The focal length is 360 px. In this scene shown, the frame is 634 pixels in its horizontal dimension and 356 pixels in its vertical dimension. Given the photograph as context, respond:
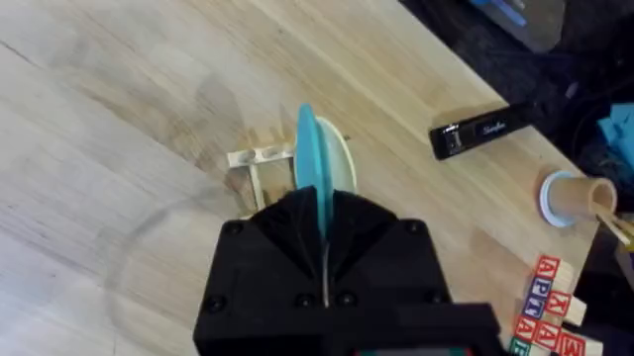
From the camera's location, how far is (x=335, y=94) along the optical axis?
1.404ft

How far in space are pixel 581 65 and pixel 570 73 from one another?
0.286ft

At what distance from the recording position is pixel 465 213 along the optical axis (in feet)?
1.595

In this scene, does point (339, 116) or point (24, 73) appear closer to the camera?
point (24, 73)

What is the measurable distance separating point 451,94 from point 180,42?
13.42 inches

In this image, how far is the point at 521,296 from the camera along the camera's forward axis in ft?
1.684

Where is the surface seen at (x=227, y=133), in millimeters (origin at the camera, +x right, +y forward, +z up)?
(-99, 381, 41)

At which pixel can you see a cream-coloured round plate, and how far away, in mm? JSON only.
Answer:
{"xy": [340, 164], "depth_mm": 295}

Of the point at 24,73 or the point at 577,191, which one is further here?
the point at 577,191

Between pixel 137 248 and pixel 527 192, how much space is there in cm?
51.3

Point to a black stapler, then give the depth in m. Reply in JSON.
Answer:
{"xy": [481, 128], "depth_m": 0.427}

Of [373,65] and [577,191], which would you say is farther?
[577,191]

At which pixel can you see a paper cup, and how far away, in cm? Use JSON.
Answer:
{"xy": [573, 195], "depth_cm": 49.1}

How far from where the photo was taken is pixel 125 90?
1.147 ft

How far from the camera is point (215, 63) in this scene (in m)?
0.381

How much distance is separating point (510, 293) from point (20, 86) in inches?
24.18

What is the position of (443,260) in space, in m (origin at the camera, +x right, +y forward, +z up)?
(0.157, 0.469, -0.114)

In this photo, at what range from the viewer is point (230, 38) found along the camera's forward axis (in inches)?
15.27

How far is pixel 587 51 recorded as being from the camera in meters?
1.829

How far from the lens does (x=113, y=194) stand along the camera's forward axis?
34.1 cm

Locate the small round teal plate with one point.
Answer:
(311,168)
